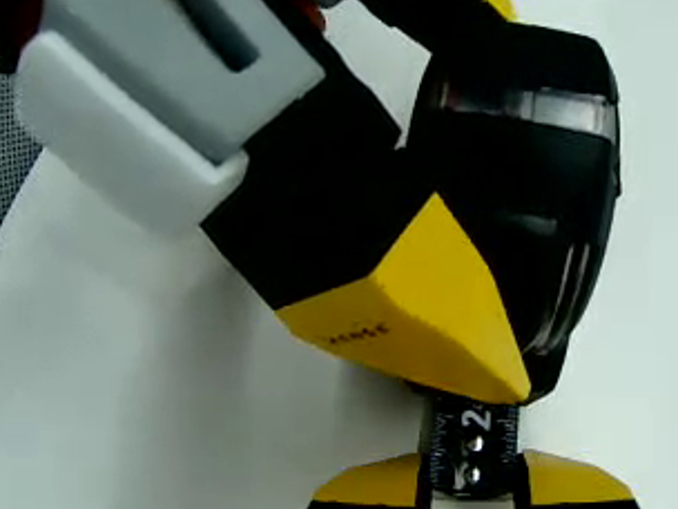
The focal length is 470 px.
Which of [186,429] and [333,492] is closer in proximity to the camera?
[333,492]

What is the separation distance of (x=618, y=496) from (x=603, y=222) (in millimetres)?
54

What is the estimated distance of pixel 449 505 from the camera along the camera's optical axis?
121 mm

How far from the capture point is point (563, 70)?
8.2cm

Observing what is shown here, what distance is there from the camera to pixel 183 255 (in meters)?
0.184

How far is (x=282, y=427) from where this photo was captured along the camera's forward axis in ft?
0.470

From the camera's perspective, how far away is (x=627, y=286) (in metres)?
0.140

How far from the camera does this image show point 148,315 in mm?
173

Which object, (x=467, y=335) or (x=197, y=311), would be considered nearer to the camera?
(x=467, y=335)

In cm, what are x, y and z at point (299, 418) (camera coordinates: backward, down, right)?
(-14.4, 5.1, -1.4)

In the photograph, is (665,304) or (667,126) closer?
(665,304)

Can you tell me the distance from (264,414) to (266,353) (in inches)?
0.81

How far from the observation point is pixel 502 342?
77mm

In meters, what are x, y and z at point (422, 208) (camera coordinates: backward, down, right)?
(-0.067, -0.007, 0.012)

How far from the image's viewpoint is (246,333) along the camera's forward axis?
162 millimetres

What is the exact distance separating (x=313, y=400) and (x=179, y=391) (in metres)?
0.050

